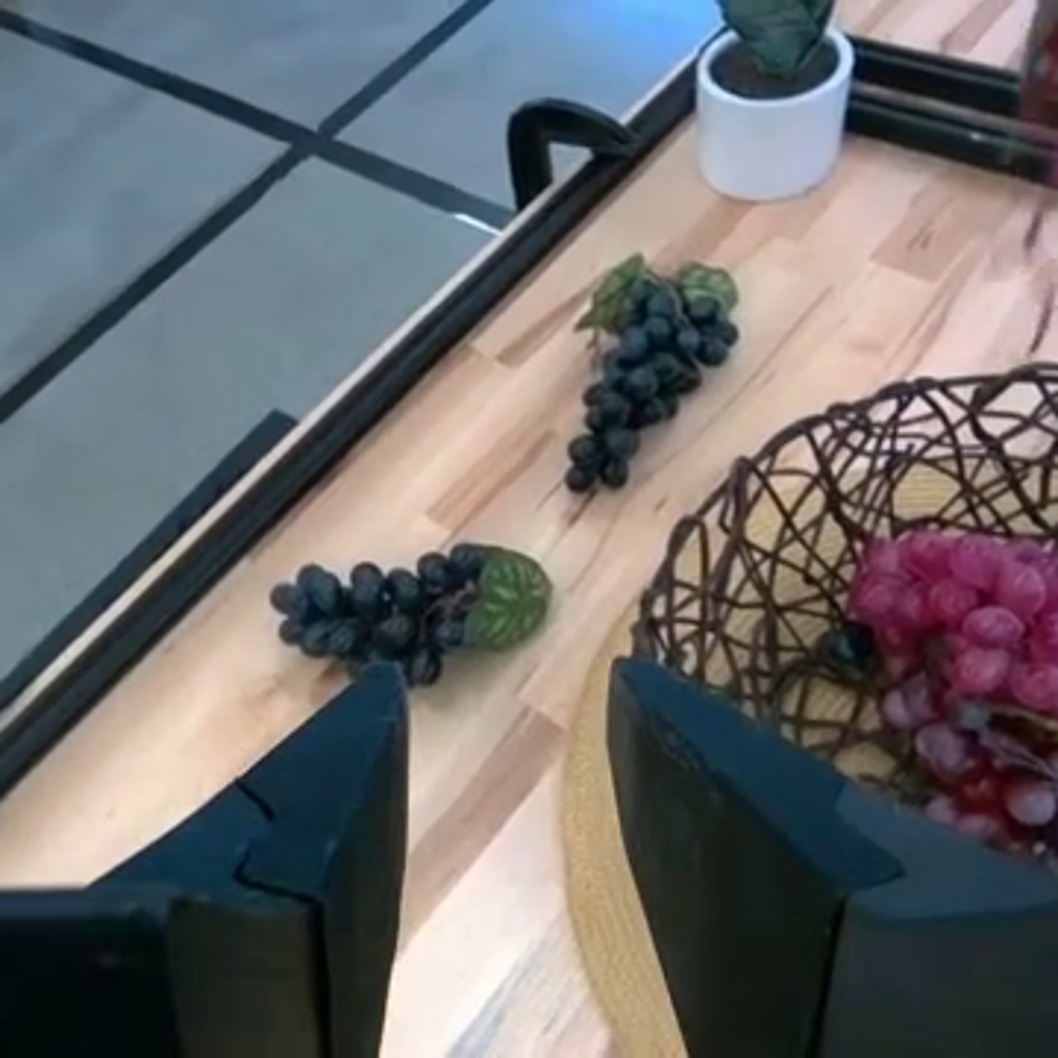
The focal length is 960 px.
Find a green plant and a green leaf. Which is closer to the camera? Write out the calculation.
Green plant: pixel (783, 48), depth ≈ 57.8 cm
Green leaf: pixel (515, 586), depth ≈ 48.3 cm
Depths: 48.3 < 57.8
Closer: green leaf
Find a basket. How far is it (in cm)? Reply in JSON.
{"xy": [1050, 454], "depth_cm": 41.6}
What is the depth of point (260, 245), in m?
2.12
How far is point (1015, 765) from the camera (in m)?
0.37
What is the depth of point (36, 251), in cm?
231.3
